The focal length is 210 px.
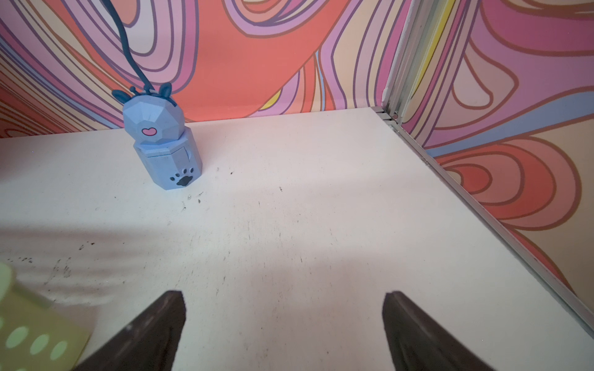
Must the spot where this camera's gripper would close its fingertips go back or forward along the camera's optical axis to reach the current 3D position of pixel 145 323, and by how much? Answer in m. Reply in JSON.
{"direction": "back", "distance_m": 0.022}

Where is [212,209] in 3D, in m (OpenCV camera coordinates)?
(-0.087, 0.026, 0.239)

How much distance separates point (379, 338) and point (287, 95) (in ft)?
1.283

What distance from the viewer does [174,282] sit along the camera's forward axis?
0.182m

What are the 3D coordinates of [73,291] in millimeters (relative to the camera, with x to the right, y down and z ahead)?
(-181, 83, 175)

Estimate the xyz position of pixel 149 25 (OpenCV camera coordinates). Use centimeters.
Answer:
(-21.8, -23.4, 32.6)

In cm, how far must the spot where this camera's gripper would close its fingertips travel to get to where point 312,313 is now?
8.6

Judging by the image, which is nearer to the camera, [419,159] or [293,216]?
[293,216]

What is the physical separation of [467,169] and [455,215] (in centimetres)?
13.0

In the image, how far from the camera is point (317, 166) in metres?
0.299

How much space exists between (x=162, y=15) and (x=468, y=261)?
1.638 feet

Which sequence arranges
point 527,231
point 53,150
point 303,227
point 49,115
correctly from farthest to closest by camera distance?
point 49,115
point 53,150
point 527,231
point 303,227

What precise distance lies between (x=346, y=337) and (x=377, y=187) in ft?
0.555

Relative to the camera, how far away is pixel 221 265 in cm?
19.3

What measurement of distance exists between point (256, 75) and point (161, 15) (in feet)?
0.535

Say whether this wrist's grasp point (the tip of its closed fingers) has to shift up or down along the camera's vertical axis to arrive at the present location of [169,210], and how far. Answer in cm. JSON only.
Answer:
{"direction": "up", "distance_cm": 2.4}

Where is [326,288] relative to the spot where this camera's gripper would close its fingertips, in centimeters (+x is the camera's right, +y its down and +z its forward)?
(3.2, 3.3, 8.4)

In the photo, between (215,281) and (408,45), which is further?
(408,45)

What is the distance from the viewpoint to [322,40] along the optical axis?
37.8cm

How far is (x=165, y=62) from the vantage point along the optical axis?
1.173 feet

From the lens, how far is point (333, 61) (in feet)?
1.316

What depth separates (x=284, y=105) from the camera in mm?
434

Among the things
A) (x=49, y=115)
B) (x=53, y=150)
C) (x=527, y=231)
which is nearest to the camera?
(x=527, y=231)

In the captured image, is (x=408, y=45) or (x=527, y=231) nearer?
(x=527, y=231)

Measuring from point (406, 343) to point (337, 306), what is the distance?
96 millimetres

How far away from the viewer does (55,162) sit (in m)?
0.296

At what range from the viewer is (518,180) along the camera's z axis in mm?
258
